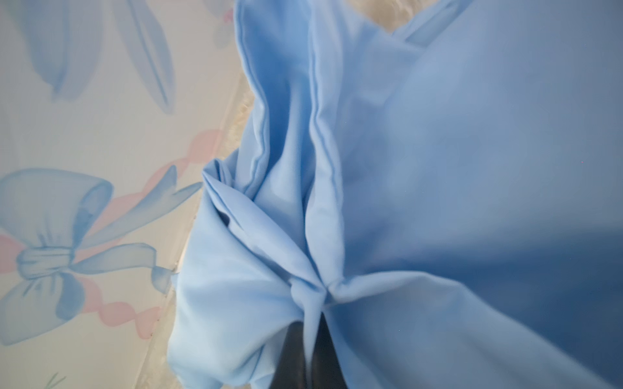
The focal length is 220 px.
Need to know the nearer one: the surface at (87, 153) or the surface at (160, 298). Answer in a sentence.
Comparing the surface at (87, 153) with the surface at (160, 298), the nearer to the camera is the surface at (87, 153).
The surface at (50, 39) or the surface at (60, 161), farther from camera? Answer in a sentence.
Of the surface at (50, 39) and the surface at (60, 161), the one farther from the camera is the surface at (60, 161).
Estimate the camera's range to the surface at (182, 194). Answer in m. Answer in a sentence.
Seen from the camera, the surface at (182, 194) lies at a depth of 0.242 m.
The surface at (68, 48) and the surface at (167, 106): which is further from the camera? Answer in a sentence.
Of the surface at (68, 48) and the surface at (167, 106), the one sitting further away is the surface at (167, 106).
